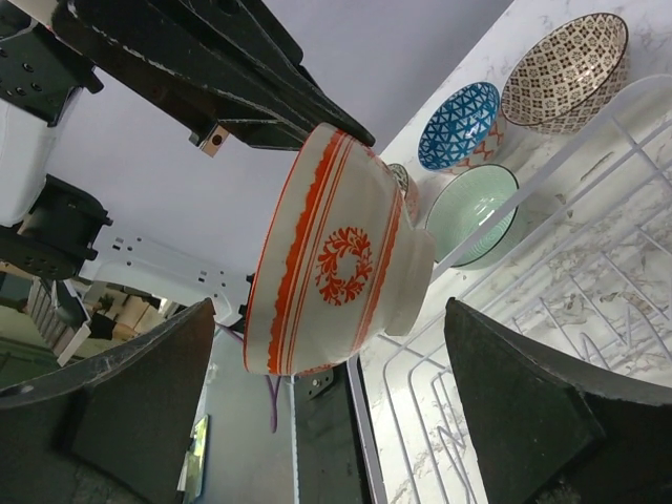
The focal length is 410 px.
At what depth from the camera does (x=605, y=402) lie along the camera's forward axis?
6.1cm

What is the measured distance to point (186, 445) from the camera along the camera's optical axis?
0.120 m

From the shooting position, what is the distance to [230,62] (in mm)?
172

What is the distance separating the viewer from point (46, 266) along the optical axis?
0.433 metres

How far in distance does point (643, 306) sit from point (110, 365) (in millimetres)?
351

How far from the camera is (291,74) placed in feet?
0.569

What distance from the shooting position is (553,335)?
1.138ft

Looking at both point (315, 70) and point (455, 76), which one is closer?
point (455, 76)

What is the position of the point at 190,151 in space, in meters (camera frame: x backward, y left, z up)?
(-0.748, 0.262, 0.185)

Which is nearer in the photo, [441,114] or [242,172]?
[441,114]

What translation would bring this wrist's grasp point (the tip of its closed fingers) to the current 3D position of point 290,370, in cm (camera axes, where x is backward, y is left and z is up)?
(-0.5, 1.5, -2.3)

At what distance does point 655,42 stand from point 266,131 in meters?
0.395

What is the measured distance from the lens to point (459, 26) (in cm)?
66.1

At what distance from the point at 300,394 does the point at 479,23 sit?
0.653m

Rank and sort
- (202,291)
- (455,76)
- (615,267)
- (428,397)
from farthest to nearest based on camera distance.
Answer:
(455,76)
(202,291)
(428,397)
(615,267)

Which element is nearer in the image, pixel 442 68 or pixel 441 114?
pixel 441 114

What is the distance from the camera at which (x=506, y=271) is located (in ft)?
1.351

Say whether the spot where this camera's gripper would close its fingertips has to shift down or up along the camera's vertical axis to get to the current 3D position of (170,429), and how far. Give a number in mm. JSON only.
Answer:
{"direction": "down", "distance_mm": 26}

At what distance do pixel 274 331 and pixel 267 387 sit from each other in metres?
0.619

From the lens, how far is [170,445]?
10.9 cm

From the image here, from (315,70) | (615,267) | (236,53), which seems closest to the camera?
(236,53)

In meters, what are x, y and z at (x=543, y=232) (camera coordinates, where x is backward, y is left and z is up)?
(-0.395, -0.203, 0.020)

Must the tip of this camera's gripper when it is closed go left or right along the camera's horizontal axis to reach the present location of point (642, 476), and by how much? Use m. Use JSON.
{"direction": "right", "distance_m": 0.045}

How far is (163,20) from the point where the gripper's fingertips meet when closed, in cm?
13.1

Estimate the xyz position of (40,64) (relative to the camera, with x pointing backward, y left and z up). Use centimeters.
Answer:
(-24.6, 17.8, 11.4)

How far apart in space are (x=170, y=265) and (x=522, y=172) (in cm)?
42.3
